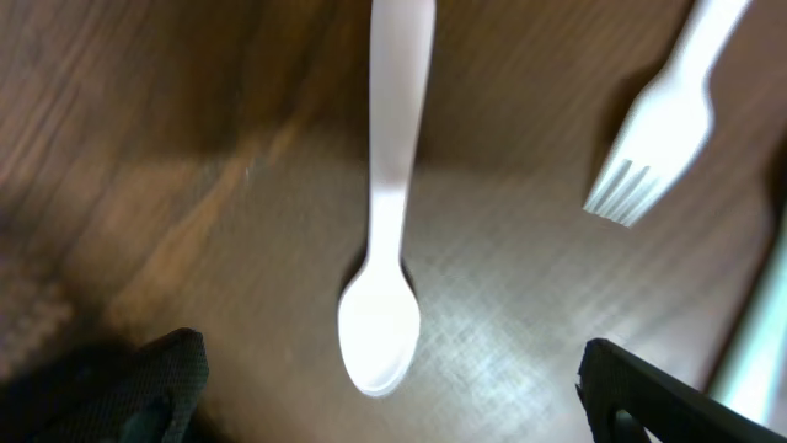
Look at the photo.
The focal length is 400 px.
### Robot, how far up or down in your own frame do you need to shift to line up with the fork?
4.5 cm up

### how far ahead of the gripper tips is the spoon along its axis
6.7 cm

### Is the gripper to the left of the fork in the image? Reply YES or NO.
YES

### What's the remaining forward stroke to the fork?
6.7 cm

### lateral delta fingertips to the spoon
0.5 cm to the left

